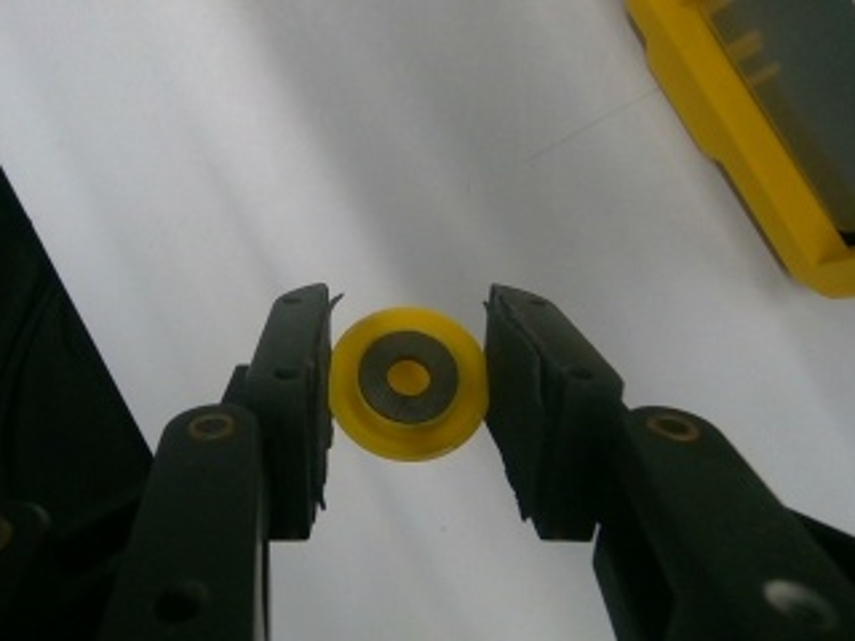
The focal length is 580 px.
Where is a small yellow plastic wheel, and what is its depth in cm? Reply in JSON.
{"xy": [407, 391], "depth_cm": 9.0}
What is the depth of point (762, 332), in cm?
25.8
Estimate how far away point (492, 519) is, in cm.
25.7
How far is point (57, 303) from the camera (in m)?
0.331
